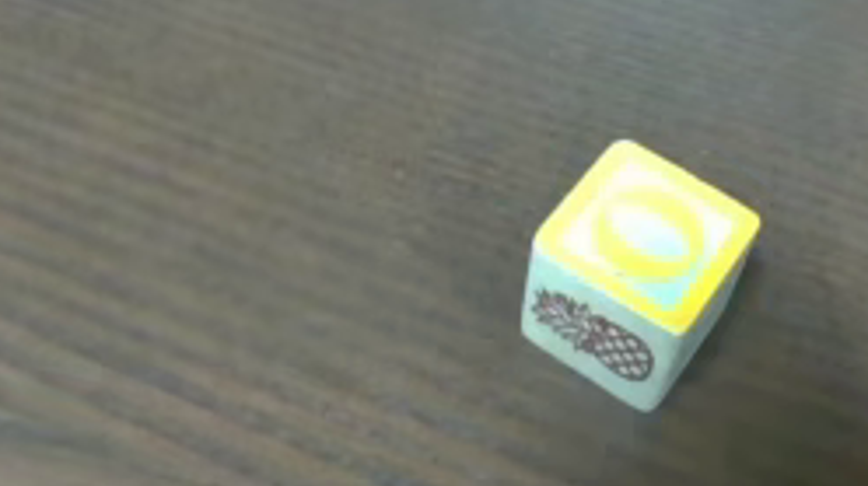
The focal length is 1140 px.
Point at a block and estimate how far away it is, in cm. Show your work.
Position in the image: (645, 236)
Edges: (570, 366), (693, 175)
Size in the image = √((693 − 570)² + (366 − 175)²) = 227 px
Physical size ≈ 4.0 cm
Distance = focal length × physical size ÷ size in the image = 1140 × 4.0 ÷ 227 = 20.1 cm
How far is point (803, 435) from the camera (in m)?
0.21
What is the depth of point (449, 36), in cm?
25.1
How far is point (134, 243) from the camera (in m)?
0.22
